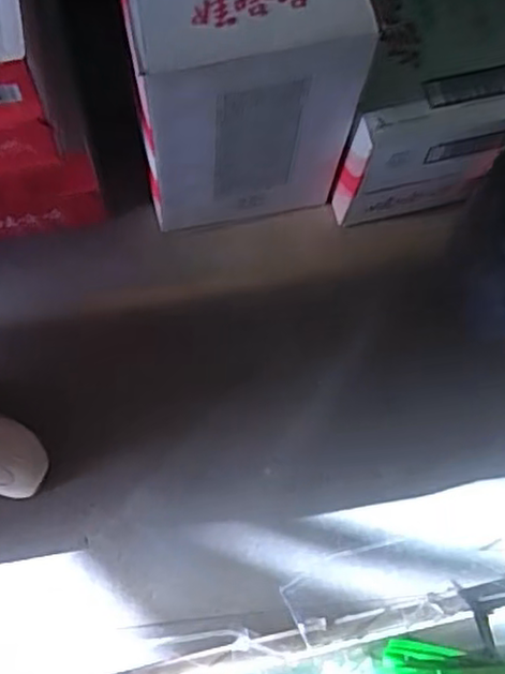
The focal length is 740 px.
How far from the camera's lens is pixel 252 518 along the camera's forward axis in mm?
1057

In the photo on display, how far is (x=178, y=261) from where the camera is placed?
3.755 feet

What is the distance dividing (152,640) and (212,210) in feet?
2.04

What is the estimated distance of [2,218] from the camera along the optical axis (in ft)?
3.57

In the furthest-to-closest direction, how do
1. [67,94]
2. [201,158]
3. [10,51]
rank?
[67,94] → [201,158] → [10,51]

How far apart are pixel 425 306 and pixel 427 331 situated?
4.4 cm

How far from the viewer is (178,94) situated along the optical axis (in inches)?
32.50

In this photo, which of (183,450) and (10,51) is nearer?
(10,51)

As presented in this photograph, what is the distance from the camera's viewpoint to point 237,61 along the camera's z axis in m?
0.80

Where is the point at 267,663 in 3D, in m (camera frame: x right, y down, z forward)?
(0.016, 0.365, 0.813)

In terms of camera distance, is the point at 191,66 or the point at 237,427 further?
the point at 237,427

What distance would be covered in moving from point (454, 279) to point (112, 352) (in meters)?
0.50

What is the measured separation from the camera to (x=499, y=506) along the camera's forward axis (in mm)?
1095

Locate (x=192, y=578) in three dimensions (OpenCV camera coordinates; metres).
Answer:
(-0.086, 0.342, 1.034)

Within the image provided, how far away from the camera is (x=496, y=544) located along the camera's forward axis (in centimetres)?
108.2

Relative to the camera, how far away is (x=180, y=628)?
1023mm

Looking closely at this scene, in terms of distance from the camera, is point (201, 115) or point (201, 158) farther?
point (201, 158)

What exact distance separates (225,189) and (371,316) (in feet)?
0.94

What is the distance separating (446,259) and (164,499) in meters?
0.52

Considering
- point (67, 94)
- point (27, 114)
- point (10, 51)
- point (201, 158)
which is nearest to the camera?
point (10, 51)

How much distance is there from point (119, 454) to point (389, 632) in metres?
0.45

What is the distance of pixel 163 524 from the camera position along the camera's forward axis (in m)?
1.05

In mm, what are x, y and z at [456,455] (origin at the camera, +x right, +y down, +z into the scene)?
(301, 178, 1107)
